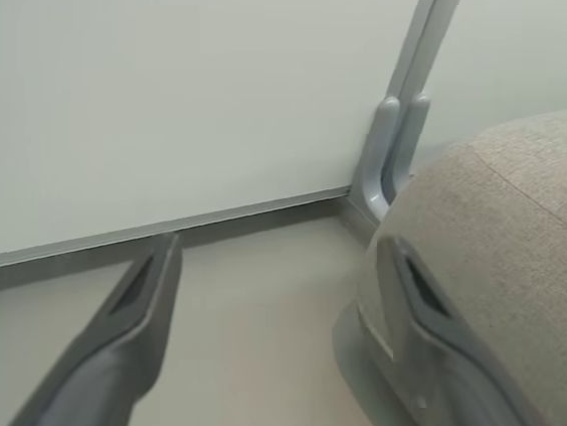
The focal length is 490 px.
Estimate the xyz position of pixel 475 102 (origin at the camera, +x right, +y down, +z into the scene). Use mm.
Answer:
(322, -186, 835)

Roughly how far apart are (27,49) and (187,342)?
1.189ft

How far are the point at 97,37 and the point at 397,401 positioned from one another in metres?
0.515

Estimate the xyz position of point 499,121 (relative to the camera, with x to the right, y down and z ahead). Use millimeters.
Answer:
(396, -168, 912)

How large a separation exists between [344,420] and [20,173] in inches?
17.37

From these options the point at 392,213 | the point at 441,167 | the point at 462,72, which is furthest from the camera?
the point at 462,72

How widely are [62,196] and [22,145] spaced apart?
0.255 feet

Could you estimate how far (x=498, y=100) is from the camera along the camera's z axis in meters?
0.866

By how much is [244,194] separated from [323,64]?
20.2 centimetres

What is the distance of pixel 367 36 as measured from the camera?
0.630 meters

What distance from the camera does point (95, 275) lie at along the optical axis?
2.108 ft

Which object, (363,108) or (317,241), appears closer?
(363,108)

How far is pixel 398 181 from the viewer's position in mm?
818

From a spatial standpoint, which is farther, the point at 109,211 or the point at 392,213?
the point at 109,211

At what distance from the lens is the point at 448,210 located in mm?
432

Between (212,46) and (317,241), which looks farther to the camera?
(317,241)

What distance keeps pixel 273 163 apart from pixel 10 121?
13.15 inches

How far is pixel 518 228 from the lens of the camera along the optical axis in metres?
0.388

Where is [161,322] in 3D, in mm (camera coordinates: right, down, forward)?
(-22, 20, 89)

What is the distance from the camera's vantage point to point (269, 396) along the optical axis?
55.9 cm

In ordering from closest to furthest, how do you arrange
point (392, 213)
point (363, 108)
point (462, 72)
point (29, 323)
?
point (392, 213) < point (29, 323) < point (363, 108) < point (462, 72)

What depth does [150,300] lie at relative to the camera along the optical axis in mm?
84

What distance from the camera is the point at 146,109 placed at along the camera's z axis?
527 mm
